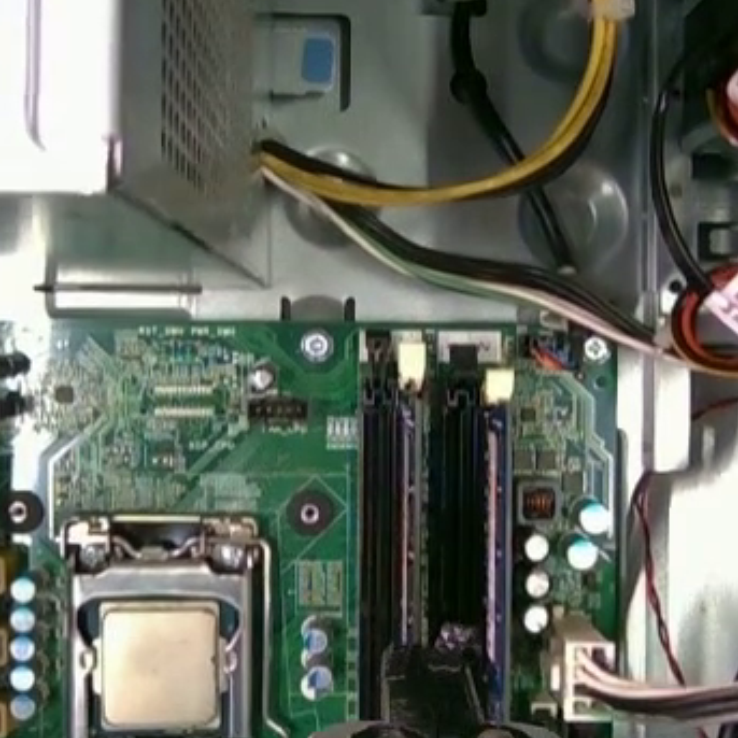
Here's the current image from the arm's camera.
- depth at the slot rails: 0.214 m.
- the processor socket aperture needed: 0.031 m.
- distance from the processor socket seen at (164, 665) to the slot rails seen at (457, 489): 0.087 m.
